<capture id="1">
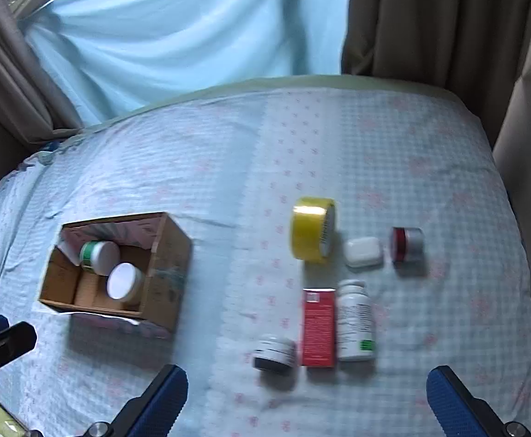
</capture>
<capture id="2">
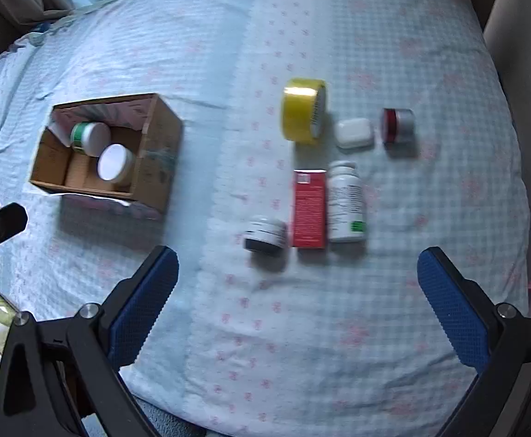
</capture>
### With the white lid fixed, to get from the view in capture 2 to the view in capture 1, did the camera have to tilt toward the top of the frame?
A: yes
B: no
A: yes

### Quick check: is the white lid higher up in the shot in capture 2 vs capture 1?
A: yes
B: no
A: yes

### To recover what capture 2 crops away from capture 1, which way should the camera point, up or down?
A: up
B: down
A: up

